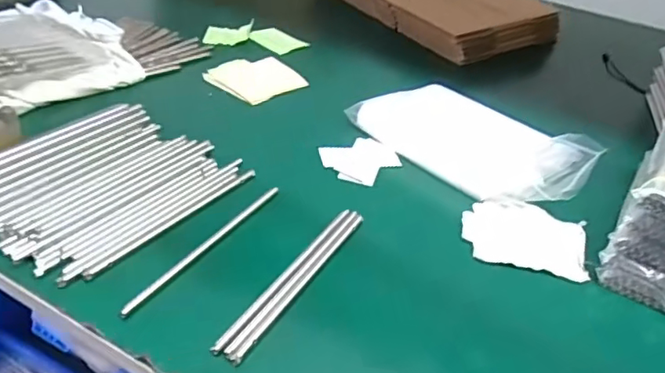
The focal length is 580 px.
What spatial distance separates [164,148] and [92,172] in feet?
0.270

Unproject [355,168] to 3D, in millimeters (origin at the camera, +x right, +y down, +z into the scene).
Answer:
(27, -21, 686)

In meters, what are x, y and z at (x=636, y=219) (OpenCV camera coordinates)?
(0.275, 0.029, 0.529)

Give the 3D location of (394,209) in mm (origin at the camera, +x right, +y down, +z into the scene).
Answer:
(66, 25, 630)

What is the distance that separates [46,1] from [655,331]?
33.78 inches

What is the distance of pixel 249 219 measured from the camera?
0.601m

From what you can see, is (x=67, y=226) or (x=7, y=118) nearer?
(x=67, y=226)

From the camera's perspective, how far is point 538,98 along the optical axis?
1.017 meters

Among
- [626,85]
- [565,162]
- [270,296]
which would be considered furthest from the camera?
[626,85]

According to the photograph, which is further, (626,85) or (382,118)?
(626,85)

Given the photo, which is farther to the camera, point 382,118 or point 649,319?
point 382,118

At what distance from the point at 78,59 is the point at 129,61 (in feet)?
0.202

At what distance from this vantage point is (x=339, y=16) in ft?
3.840

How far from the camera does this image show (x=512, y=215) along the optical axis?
63.7 centimetres

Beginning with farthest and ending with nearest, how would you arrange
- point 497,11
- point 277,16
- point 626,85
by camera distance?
point 277,16 > point 497,11 > point 626,85

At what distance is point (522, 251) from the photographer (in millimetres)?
600

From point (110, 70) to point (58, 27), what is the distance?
4.68 inches

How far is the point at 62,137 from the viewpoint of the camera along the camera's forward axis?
0.619 meters

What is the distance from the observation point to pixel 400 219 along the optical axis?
0.620m

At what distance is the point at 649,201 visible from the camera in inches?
20.00

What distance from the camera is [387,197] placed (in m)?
0.646

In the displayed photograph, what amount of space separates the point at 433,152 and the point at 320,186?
163 mm

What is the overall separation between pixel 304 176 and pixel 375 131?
13.9cm
